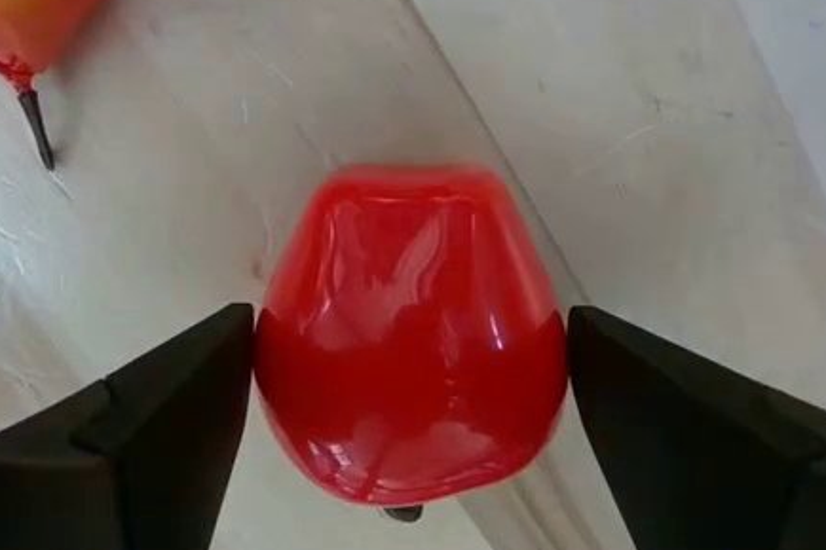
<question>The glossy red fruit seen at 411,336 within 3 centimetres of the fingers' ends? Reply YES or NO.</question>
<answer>YES</answer>
